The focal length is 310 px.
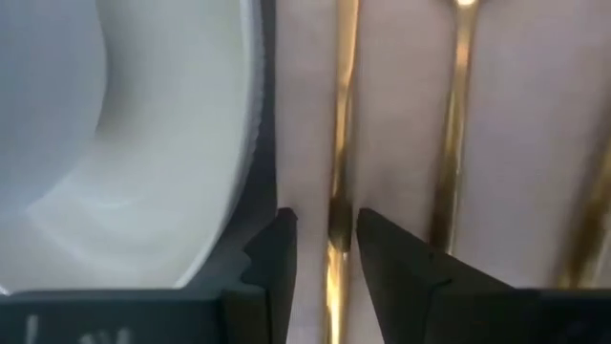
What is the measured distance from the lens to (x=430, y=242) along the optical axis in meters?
0.10

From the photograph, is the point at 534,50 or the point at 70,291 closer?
the point at 70,291

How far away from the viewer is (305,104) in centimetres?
10.2

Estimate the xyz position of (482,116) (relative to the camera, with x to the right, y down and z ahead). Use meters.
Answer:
(0.053, -0.017, 0.092)

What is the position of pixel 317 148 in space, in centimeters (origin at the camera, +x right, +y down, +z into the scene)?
(0.4, -0.8, 10.4)

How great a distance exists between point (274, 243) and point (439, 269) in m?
0.04

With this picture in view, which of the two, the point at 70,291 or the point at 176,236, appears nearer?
the point at 70,291

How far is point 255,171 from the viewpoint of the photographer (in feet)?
0.36

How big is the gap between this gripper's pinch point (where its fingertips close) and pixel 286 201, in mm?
19

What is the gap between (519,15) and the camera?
83 mm

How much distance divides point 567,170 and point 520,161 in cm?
1.3

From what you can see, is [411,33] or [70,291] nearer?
[70,291]

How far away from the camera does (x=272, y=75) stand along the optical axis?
0.10 meters

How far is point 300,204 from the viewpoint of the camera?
4.29 inches

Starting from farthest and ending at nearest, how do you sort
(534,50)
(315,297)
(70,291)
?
(315,297) > (534,50) > (70,291)

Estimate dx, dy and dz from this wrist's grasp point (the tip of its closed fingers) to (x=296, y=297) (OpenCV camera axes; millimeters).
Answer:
(-14, 28, 6)

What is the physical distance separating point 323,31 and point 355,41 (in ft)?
0.04

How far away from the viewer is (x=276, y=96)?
0.10 meters

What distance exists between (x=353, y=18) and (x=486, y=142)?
2.15 inches

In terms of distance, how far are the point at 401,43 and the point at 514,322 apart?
3.04 inches

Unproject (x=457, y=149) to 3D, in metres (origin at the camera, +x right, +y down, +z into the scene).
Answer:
(0.047, -0.007, 0.095)

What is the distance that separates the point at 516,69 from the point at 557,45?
0.01 metres

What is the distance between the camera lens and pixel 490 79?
0.09 m

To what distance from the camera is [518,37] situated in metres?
0.09

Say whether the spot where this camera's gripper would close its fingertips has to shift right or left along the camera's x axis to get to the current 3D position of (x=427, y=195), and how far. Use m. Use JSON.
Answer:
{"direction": "right", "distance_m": 0.029}

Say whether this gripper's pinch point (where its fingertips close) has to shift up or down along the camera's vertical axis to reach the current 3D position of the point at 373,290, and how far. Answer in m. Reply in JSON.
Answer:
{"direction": "down", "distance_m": 0.020}

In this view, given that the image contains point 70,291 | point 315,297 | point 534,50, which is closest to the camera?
point 70,291
